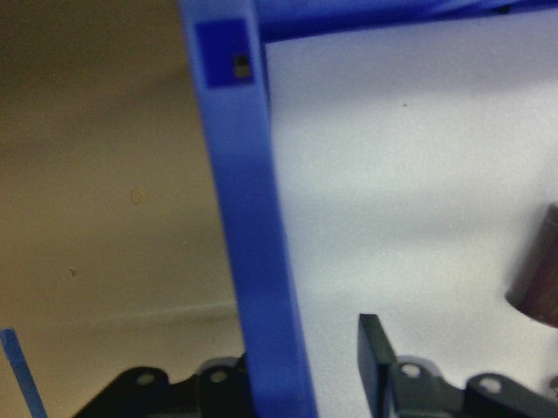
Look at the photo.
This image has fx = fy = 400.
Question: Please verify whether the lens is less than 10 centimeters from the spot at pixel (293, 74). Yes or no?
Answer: no

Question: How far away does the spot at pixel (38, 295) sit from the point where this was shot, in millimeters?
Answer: 223 millimeters

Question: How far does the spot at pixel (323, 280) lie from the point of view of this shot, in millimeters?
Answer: 203 millimeters

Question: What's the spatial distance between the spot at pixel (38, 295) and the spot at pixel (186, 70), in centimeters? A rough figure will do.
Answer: 15 centimeters

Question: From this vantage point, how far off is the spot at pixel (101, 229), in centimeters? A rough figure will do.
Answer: 21 centimeters

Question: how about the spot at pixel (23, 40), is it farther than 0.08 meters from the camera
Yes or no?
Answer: yes

